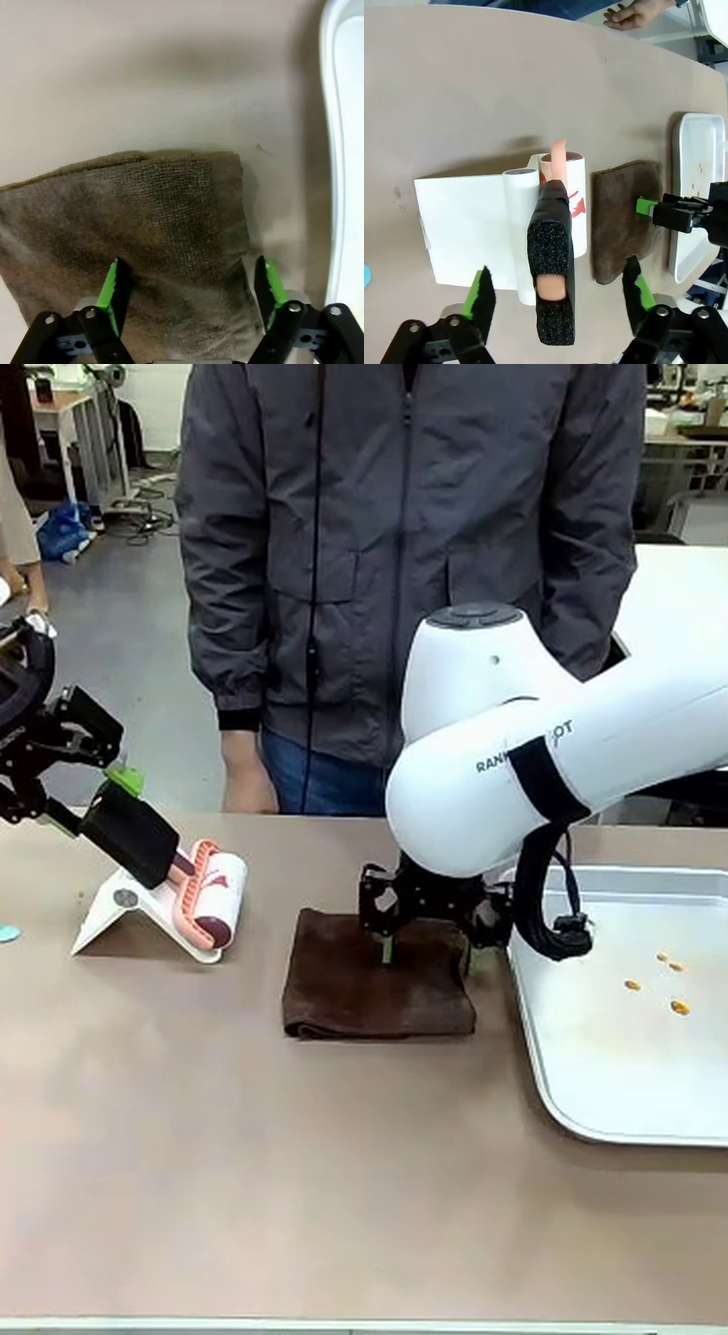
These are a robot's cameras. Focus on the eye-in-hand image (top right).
(1) How far are the point at (501, 82) and the lint roller at (551, 227) from each other? Answer in centimeters.
Solution: 18.5 cm.
(2) Where along the depth axis is the point at (445, 89), counting from the camera? Answer in centimeters.
Solution: 22.6 cm.
(3) Which is closest to the camera between the point at (695, 143) and the lint roller at (551, 227)?
Solution: The lint roller at (551, 227).
(4) Give the 3D distance separating the point at (516, 252) and the point at (472, 180). Answer in centimeters.
Solution: 6.5 cm.
(5) Given the point at (622, 160) and the point at (501, 82), return the one closer to the camera.
Solution: The point at (501, 82).
(6) From the camera, how far is the point at (516, 252)? Answer in centimeters.
Solution: 20.1 cm.
(7) Where along the depth axis is the point at (393, 35), counting from the camera? Answer in centimeters.
Solution: 18.8 cm.
(8) Depth estimate for the point at (472, 180), please. Answer in centimeters.
Solution: 20.8 cm.
